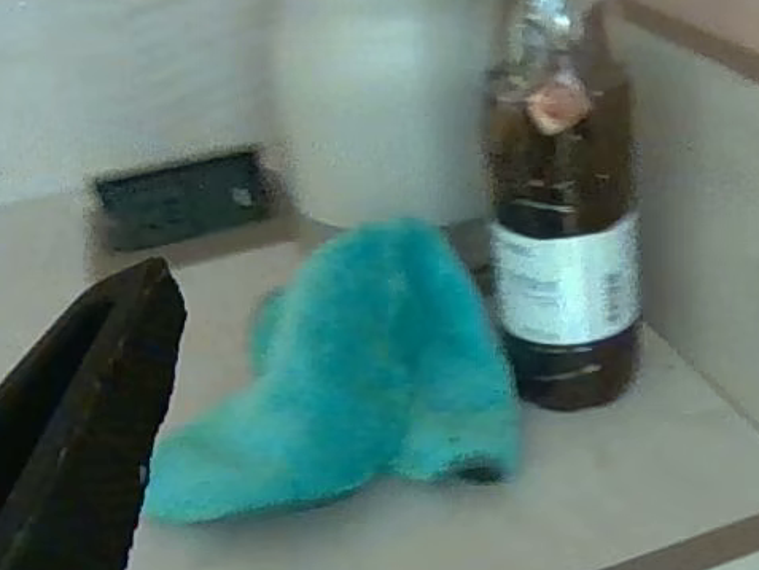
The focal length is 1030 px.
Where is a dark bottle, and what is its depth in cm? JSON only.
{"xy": [564, 203], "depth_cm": 41.1}
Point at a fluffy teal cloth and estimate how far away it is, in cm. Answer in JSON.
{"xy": [381, 394], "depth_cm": 42.9}
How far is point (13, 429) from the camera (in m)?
0.094
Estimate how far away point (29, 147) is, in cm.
73.9
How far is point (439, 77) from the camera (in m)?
0.501
